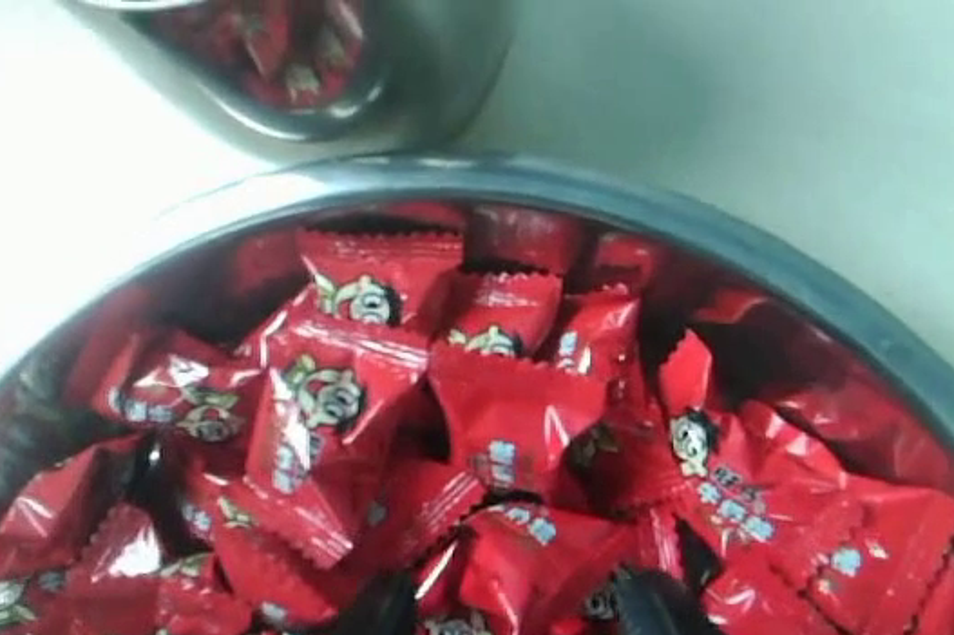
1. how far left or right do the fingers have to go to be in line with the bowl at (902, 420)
right: 6.0 centimetres
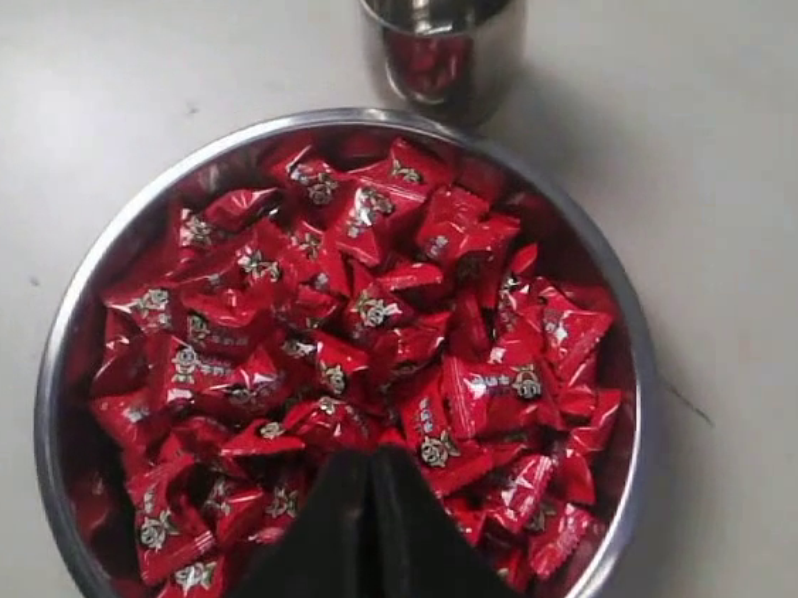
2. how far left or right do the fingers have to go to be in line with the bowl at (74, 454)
left: 11.5 centimetres
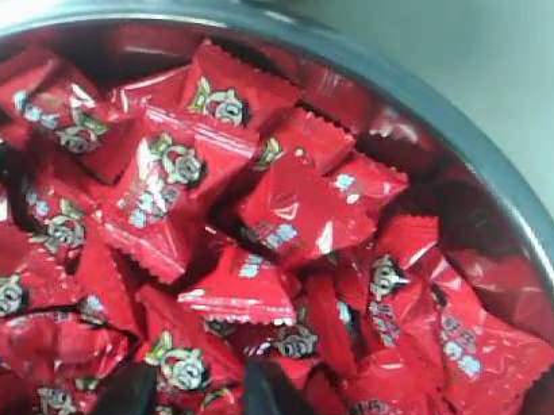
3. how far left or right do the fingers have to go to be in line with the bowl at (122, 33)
left: 1.9 centimetres
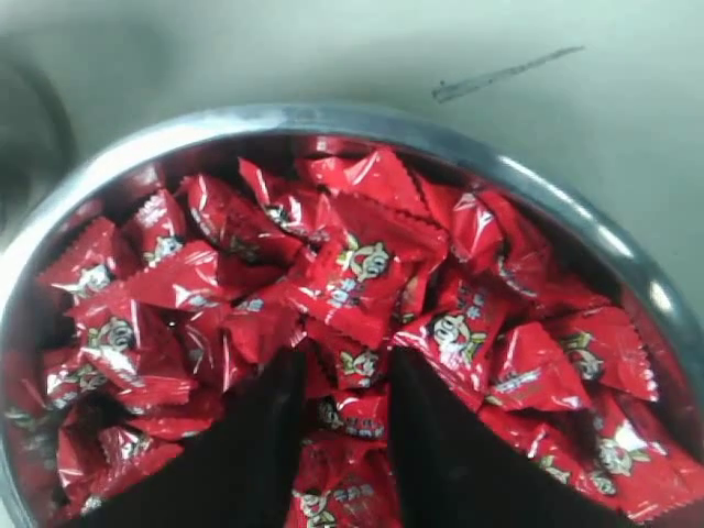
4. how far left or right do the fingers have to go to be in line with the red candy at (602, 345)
right: 6.9 centimetres
